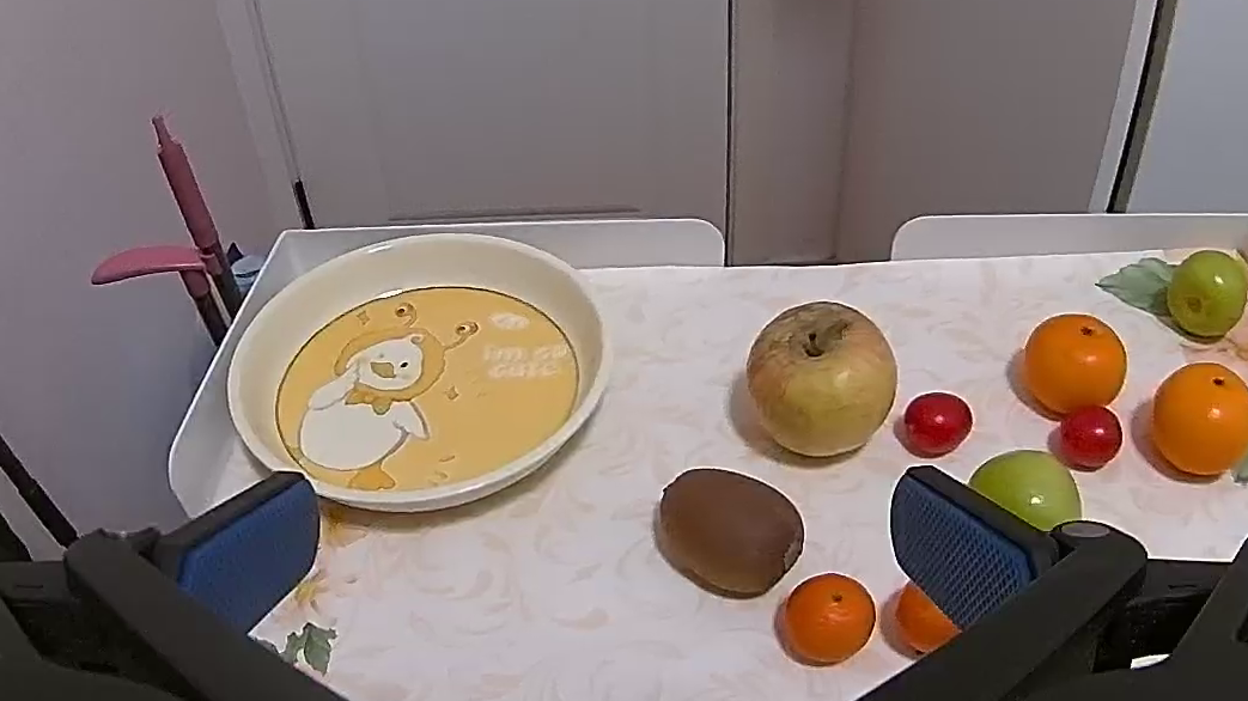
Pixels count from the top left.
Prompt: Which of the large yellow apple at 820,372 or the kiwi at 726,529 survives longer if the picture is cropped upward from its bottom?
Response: The large yellow apple.

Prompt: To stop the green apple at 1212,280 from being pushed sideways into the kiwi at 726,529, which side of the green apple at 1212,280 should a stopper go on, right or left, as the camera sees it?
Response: Left.

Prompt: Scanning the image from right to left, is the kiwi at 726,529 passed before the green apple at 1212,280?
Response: No.

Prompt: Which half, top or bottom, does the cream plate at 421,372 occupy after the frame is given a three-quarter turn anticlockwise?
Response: Top.

